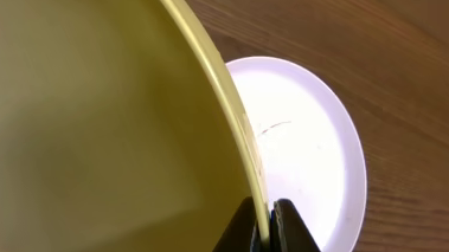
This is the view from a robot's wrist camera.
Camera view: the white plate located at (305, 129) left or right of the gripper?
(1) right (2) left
(1) right

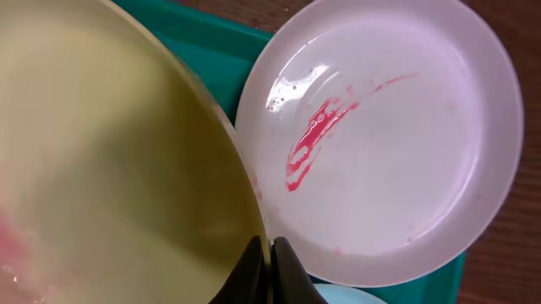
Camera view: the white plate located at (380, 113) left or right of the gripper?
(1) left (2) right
(2) right

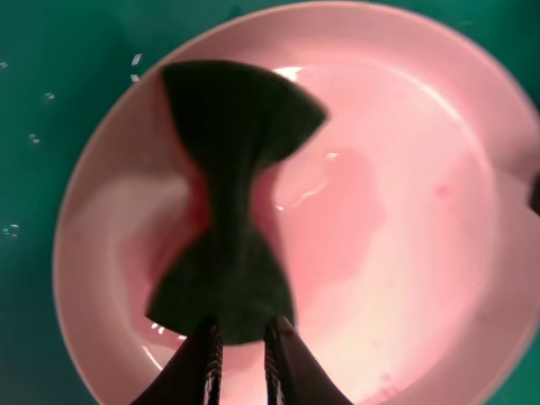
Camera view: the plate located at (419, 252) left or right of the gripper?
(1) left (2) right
(2) right

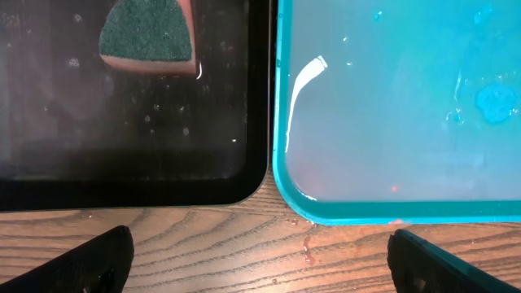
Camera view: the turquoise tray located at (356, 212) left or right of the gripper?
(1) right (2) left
(1) right

